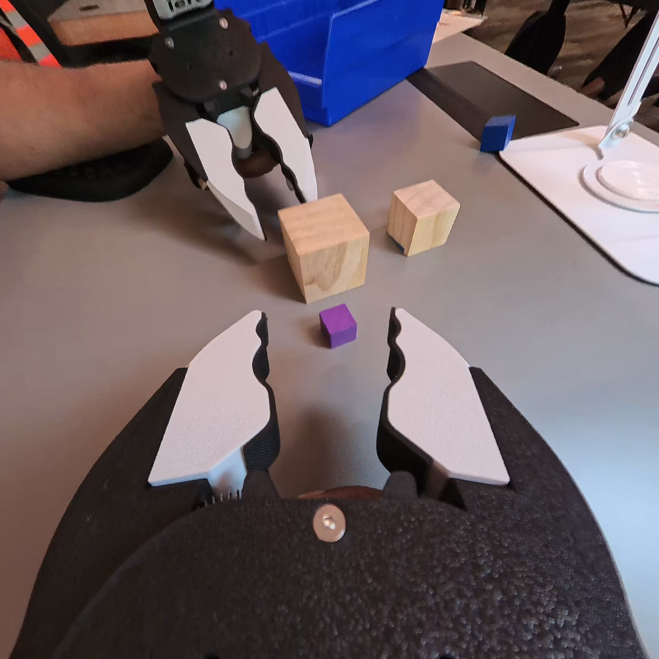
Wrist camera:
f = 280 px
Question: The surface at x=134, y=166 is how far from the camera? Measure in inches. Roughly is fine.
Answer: About 12 in

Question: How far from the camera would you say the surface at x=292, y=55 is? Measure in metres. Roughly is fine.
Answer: About 0.47 m

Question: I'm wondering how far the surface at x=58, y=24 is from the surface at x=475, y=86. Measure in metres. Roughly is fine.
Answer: About 0.72 m

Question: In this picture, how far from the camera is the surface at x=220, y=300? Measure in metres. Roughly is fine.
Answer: About 0.23 m

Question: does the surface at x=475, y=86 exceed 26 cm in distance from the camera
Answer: Yes

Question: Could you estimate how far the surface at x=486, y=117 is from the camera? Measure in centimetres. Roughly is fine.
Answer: About 37 cm

